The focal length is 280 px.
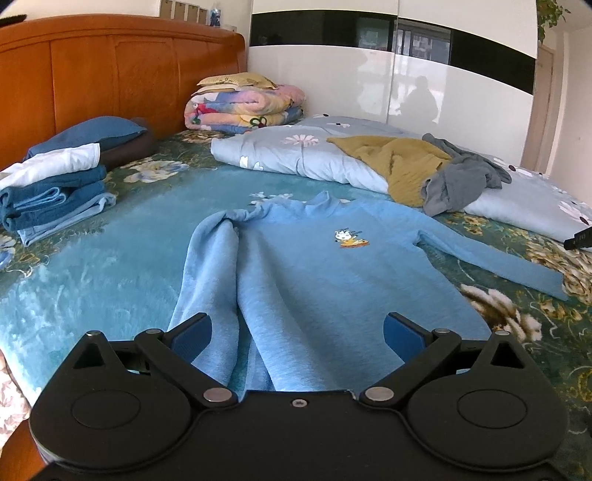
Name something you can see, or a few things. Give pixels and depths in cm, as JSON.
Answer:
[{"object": "quilt", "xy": [296, 155], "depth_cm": 64.8}, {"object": "bed", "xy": [93, 266], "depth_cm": 30.8}, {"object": "grey garment", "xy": [459, 178], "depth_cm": 52.4}, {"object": "light blue sweater", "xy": [326, 274], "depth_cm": 33.5}, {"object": "mustard garment", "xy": [392, 167], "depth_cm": 57.0}]

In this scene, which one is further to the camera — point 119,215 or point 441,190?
point 441,190

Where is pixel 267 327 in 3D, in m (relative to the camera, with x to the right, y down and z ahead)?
(-0.027, 0.065, 0.220)

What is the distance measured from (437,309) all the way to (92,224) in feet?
1.870

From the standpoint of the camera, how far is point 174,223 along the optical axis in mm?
434

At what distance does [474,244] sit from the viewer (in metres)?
0.419

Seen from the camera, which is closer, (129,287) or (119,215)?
(129,287)

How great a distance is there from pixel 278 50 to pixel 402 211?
178.8 cm

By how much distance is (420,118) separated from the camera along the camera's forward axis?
156.6 centimetres

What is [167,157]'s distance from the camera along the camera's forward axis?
0.799 metres

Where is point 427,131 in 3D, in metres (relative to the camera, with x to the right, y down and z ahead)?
(0.839, -0.778, 1.591)

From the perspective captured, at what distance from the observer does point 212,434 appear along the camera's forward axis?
4.6 cm

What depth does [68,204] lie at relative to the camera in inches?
15.25

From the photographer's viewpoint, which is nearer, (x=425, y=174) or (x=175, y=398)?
(x=175, y=398)

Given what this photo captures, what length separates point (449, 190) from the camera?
506 mm

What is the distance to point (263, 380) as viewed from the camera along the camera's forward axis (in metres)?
0.209

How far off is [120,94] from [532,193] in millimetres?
1491

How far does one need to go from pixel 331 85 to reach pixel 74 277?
72.84 inches
